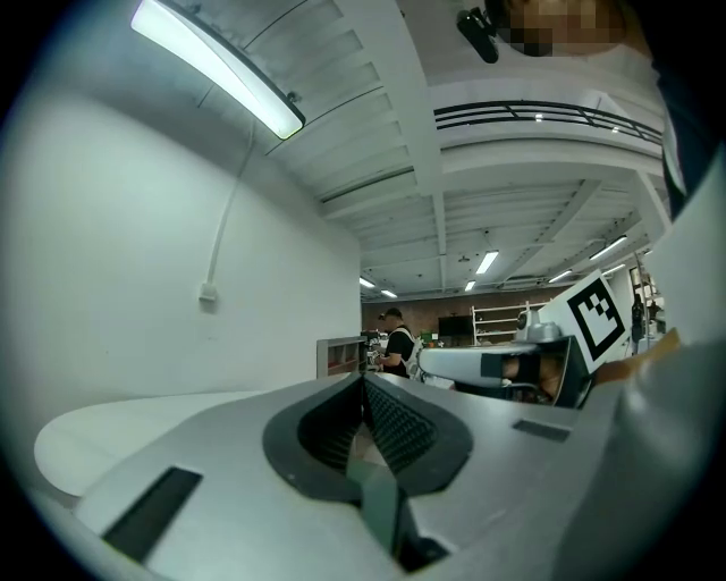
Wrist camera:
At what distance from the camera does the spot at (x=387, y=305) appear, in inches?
209.4 inches
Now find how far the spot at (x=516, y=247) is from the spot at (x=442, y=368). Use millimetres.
3893 millimetres
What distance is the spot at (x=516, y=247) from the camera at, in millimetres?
2590 millimetres
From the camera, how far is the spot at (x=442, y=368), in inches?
5.0 inches
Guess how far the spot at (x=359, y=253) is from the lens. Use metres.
2.675 metres
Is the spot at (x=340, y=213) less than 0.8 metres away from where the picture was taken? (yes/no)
No
